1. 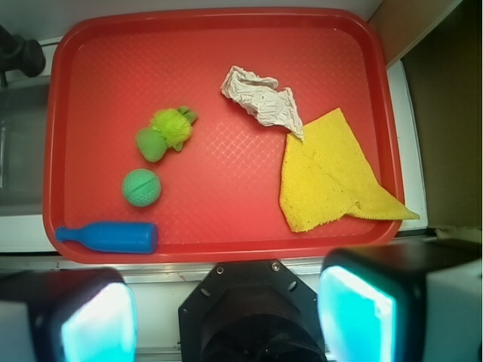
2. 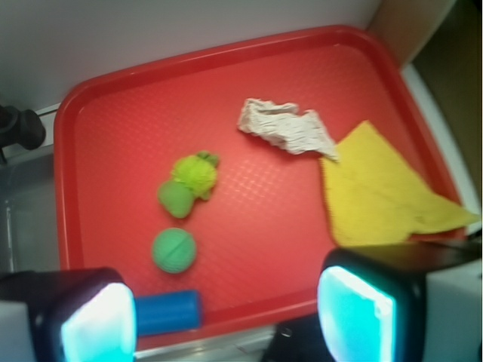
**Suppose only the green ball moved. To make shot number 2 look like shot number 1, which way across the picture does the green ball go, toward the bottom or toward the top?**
toward the top

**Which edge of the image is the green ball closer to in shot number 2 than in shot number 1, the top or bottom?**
bottom

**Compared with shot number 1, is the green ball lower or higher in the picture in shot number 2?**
lower

